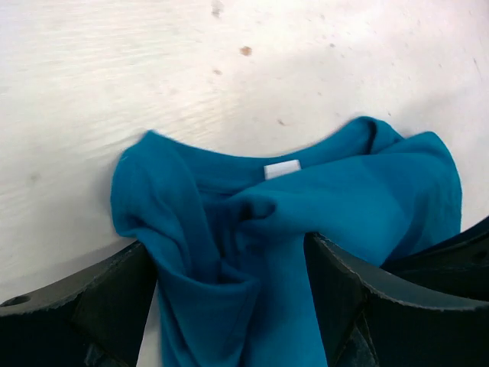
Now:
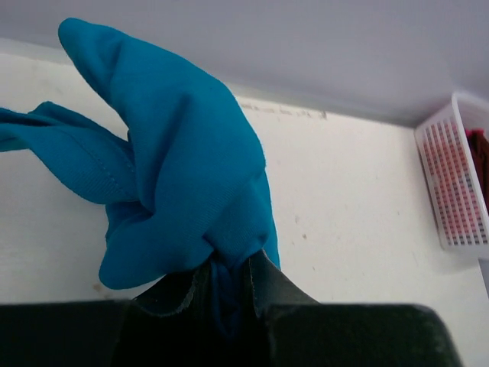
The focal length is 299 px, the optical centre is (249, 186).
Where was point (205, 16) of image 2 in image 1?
out of view
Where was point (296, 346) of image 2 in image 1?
on the gripper
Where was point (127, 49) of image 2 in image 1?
moved
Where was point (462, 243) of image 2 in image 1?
out of view
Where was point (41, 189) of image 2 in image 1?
out of view
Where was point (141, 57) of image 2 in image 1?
moved
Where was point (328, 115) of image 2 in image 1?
out of view
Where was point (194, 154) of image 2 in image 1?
moved
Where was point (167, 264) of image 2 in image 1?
on the gripper
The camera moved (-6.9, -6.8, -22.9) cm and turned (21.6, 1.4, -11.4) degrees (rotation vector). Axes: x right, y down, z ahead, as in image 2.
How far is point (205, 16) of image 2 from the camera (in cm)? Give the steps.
Same point in image 1: out of view, so can't triangulate
Depth by eye ~ 32.4 cm
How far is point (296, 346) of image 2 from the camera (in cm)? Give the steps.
Same point in image 1: it moves with the camera, so can't triangulate
Depth by eye ~ 3.1 cm
